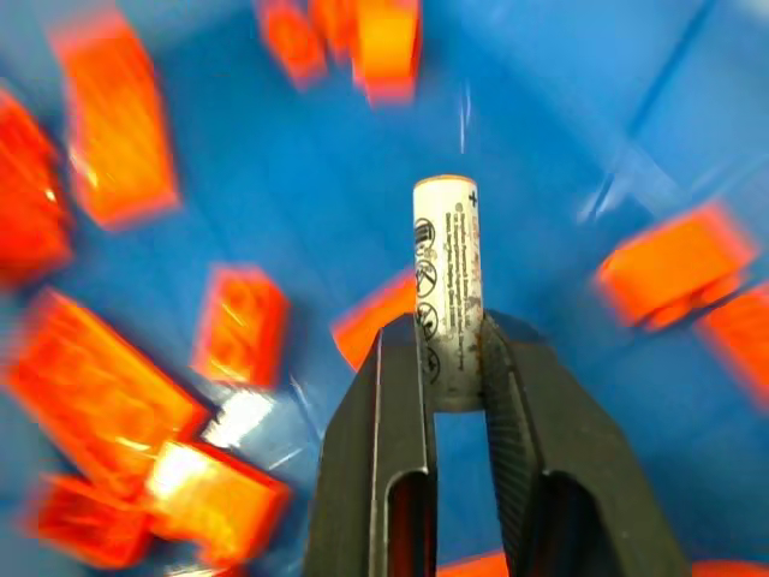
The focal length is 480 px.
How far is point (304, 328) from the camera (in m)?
0.166
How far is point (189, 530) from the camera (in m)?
0.131
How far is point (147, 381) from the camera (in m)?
0.150
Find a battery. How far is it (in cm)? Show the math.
Position in the image: (447, 239)
Edge pixels: (446, 175), (452, 411)
Size in pixels = sqrt((452 - 446)^2 + (411 - 175)^2) = 236 px
True size ≈ 5.0 cm
Depth = focal length * true size / size in pixels = 480 * 5.0 / 236 = 10.2 cm
